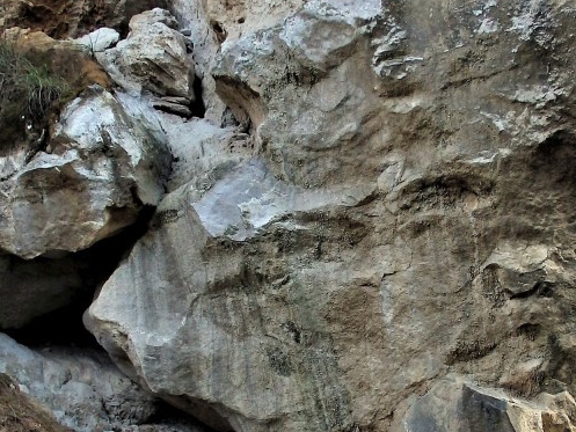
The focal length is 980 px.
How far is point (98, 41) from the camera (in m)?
5.92
